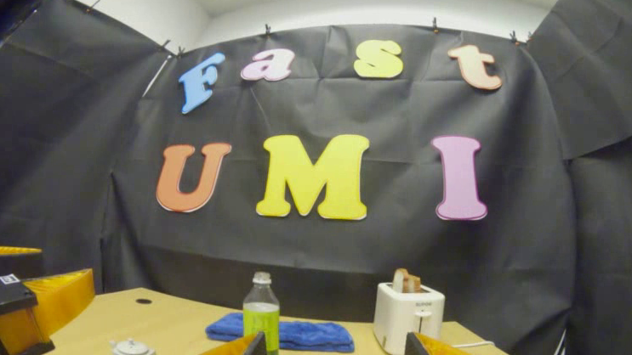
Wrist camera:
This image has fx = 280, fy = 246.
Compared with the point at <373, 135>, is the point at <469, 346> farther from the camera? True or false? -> false
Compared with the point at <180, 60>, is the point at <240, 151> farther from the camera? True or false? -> false
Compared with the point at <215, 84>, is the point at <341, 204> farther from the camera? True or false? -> false
